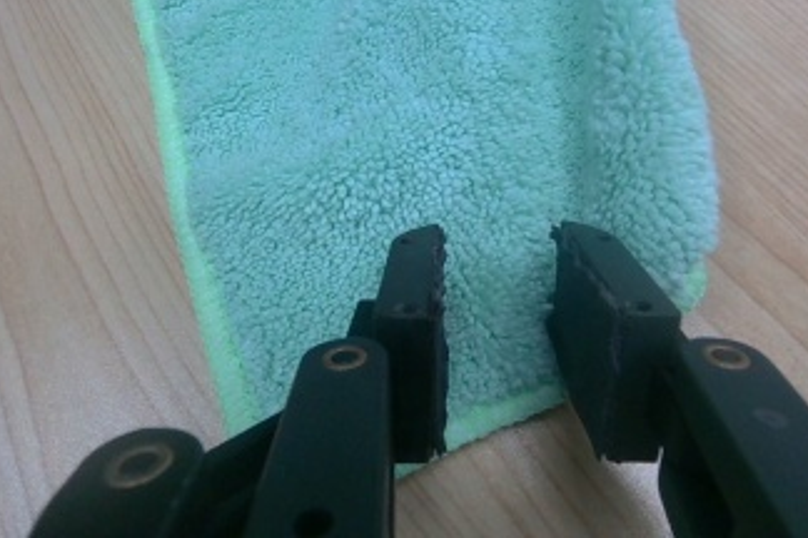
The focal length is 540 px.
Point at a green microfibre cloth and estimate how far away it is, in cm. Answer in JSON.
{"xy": [425, 128], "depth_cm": 11.5}
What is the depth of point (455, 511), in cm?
9.8
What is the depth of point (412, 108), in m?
0.119
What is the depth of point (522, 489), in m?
0.099
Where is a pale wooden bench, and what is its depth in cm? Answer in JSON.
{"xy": [38, 250], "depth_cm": 12.8}
